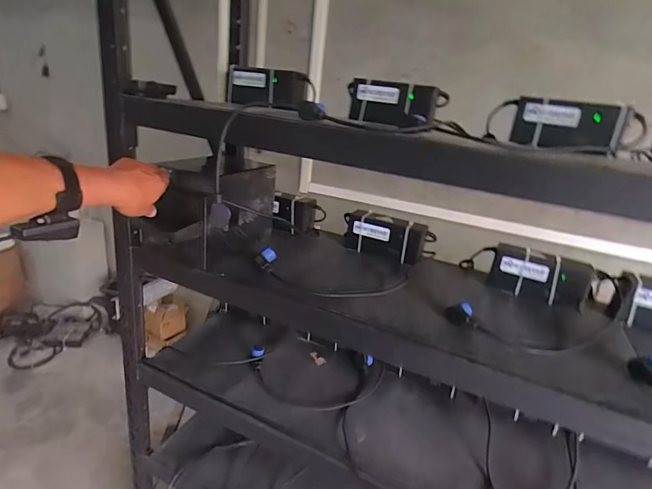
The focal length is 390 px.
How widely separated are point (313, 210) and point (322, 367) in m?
0.397

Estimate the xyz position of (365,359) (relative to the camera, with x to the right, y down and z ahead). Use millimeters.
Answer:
(101, 292, 987)

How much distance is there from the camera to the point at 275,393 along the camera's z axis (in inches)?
34.48

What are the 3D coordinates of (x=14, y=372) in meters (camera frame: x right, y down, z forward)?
(-1.431, 0.590, 1.792)

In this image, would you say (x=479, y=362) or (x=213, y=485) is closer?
(x=479, y=362)

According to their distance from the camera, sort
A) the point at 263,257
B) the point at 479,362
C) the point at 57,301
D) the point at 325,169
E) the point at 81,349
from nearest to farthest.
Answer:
the point at 479,362 → the point at 263,257 → the point at 325,169 → the point at 81,349 → the point at 57,301

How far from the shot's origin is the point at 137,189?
1.874 feet

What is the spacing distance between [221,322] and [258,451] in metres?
0.351

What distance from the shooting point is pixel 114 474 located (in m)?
1.415

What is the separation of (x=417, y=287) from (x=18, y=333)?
2.190 meters

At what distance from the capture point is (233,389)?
0.867 metres

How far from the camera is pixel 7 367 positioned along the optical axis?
5.924ft

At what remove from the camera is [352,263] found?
0.866m

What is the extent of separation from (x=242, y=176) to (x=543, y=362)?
62.7 cm

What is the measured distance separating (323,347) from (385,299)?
38.0 cm

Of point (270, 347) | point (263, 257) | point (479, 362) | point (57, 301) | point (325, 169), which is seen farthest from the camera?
point (57, 301)

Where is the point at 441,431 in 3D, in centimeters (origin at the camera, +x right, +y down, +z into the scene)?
(24.6, 40.0, 83.4)

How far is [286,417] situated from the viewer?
2.659 feet

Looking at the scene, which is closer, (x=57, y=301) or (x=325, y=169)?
(x=325, y=169)

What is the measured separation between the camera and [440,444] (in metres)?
0.797

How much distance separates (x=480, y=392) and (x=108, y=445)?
1.521 metres

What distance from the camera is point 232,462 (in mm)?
1010

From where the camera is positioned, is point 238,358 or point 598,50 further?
point 598,50
